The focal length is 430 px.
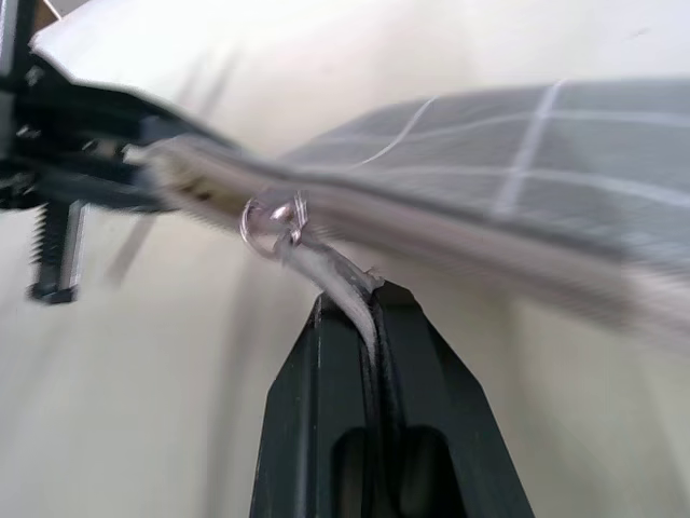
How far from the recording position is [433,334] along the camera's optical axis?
6.9 cm

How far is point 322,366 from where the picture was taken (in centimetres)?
6.3

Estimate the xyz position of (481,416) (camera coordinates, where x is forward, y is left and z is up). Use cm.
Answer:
(6.1, -2.0, -2.3)

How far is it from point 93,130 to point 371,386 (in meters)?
0.121

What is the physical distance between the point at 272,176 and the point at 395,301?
0.040 m

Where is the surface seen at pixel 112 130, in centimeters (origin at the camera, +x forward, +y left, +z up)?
(13.1, 7.0, 4.0)

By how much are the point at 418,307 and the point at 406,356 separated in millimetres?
12

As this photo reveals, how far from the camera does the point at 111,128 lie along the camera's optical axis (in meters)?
0.131

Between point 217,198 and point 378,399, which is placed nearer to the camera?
point 378,399

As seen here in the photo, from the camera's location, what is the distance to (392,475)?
0.061 meters

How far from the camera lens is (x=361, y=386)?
61 mm

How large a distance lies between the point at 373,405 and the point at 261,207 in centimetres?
4.6

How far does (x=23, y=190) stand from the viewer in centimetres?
13.7

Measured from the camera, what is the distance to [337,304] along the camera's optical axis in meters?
0.074

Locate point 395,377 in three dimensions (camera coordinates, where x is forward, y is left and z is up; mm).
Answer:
(63, -8, -18)

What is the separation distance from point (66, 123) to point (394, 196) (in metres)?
0.112

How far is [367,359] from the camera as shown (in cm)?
6.7

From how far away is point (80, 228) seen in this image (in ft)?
0.488
